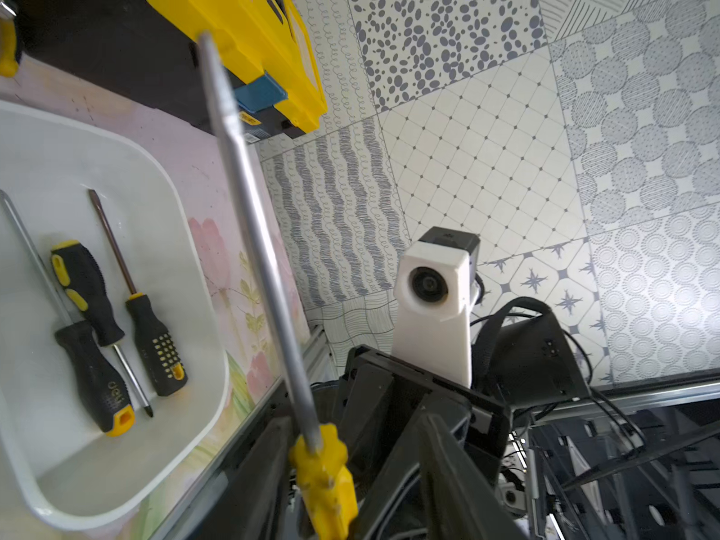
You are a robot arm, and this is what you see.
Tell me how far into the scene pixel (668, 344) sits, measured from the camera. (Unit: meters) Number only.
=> 0.631
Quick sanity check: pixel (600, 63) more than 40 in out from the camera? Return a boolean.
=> False
